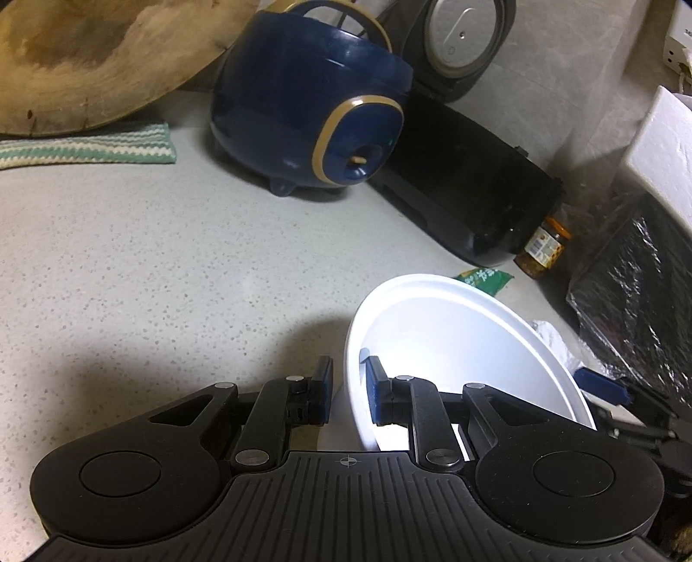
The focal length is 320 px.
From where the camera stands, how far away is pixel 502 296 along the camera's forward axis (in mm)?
406

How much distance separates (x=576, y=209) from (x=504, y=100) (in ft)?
0.95

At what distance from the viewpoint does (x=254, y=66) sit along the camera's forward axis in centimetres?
24.2

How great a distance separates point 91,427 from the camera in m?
0.10

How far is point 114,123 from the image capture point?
27.9 centimetres

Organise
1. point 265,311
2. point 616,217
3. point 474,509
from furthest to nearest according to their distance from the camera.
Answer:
point 616,217 > point 265,311 > point 474,509

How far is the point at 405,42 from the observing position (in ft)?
1.28

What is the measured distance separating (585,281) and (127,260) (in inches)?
23.34

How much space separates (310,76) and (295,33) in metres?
0.05

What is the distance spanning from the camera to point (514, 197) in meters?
0.36

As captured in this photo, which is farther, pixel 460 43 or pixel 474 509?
pixel 460 43

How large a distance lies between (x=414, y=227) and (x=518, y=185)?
15.7 cm

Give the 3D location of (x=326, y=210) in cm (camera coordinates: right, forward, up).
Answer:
(-2.2, 35.5, 8.4)

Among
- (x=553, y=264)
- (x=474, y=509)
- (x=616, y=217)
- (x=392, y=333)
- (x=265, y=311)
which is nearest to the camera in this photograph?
(x=474, y=509)

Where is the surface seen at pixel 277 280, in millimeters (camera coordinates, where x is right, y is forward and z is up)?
(-51, 233, 4)

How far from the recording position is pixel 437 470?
0.185 ft

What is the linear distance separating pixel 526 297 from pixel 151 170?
531 millimetres

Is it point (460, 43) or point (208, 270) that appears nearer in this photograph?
point (208, 270)

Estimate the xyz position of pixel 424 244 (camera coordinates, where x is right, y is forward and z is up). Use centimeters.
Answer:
(10.2, 40.9, 5.3)

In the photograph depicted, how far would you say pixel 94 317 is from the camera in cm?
13.9

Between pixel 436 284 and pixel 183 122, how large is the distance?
414mm

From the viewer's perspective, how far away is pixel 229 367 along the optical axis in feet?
0.54

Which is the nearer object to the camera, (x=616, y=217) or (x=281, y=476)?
(x=281, y=476)
